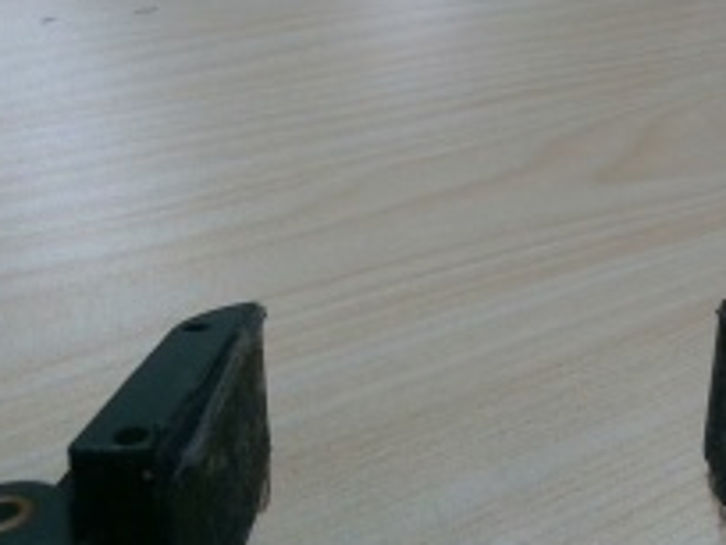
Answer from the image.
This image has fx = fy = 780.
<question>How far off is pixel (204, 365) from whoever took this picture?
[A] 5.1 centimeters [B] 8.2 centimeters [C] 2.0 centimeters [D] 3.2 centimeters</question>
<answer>B</answer>
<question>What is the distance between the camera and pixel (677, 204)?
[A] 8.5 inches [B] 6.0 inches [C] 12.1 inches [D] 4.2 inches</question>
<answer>A</answer>
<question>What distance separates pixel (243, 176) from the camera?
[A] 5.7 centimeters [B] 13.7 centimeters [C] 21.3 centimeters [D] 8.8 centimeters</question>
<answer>C</answer>
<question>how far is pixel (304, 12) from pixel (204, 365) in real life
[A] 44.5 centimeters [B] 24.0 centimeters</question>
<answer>B</answer>
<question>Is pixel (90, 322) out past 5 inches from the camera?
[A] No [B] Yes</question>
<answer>B</answer>
